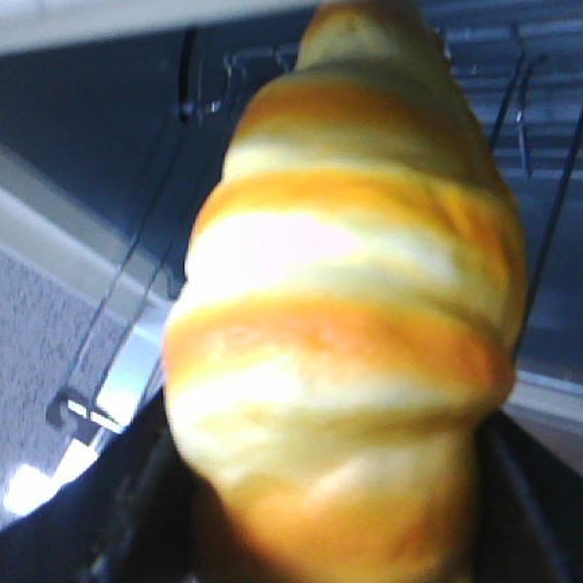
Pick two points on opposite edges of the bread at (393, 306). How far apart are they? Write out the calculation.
Physical size: about 5.3 cm
Endpoints: (188, 250), (516, 341)
Size in the image = sqrt((516 - 188)^2 + (341 - 250)^2) = 340 px
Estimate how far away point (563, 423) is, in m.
0.183
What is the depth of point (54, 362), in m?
0.380
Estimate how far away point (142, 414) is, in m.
0.099
